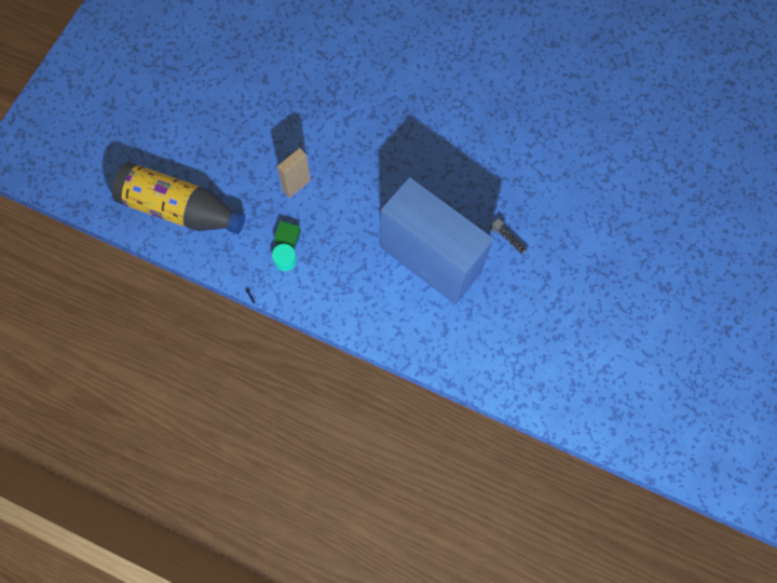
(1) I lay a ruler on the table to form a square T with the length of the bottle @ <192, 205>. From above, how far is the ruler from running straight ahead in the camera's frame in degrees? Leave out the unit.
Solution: 20
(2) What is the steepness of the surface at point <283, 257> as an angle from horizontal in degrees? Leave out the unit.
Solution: 1
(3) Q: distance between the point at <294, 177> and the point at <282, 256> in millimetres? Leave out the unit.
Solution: 108
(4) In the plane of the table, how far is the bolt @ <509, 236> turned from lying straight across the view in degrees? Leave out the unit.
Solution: 47
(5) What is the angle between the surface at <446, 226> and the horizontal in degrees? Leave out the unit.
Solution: 0
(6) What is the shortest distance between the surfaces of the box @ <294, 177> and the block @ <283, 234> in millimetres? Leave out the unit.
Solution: 43
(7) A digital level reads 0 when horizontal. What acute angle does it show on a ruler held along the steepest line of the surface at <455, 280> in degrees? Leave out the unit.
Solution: 90
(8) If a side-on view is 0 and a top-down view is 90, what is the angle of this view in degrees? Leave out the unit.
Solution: 72
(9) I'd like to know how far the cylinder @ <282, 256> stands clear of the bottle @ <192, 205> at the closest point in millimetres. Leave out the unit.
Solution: 54
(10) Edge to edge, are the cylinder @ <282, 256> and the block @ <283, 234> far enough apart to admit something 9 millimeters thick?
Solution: No.
